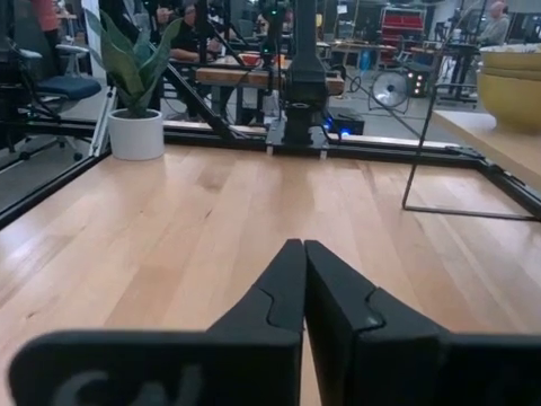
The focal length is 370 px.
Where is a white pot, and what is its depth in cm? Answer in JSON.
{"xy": [135, 133], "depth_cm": 64.8}
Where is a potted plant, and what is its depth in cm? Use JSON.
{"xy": [132, 63], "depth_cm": 60.0}
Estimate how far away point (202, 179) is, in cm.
62.3
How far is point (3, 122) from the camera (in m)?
0.755
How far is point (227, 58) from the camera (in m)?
2.089
